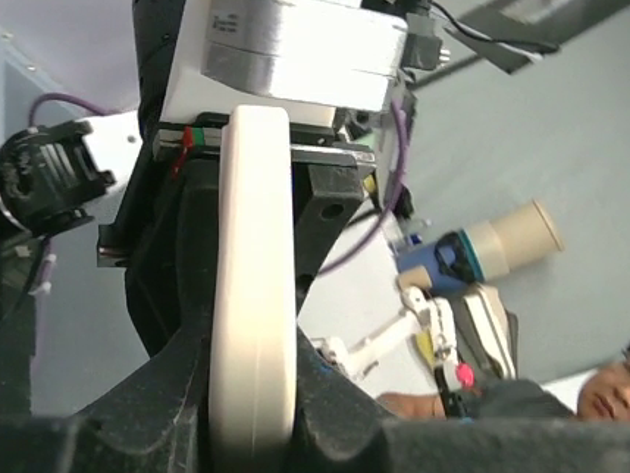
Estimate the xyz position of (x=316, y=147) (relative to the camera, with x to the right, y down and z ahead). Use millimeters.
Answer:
(0, -29, 192)

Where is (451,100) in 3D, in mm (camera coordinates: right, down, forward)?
(639, -642, 2810)

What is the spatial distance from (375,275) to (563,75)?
1.279 meters

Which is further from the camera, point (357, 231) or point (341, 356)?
point (357, 231)

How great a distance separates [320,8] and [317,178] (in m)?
0.062

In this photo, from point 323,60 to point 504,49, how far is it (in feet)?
1.916

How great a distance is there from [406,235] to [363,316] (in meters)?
0.470

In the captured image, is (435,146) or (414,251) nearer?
(414,251)

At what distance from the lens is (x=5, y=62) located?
0.650 metres

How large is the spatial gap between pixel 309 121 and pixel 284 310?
0.114 m

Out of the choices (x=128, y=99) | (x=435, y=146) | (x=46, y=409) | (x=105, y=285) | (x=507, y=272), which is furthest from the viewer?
(x=435, y=146)

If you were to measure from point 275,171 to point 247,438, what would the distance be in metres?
0.046

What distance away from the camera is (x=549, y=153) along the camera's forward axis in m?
2.615

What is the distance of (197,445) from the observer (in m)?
0.077

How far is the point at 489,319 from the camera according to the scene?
227.5cm

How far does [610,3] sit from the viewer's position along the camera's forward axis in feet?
2.238

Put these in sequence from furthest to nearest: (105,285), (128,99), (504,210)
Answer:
(504,210) → (128,99) → (105,285)

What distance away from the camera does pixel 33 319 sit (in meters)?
0.537

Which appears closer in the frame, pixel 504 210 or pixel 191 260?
pixel 191 260

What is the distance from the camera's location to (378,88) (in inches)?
5.61

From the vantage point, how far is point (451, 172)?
2.703m

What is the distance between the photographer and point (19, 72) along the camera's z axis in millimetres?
674

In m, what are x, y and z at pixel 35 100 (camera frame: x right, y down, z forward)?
(-0.347, -0.170, 0.684)
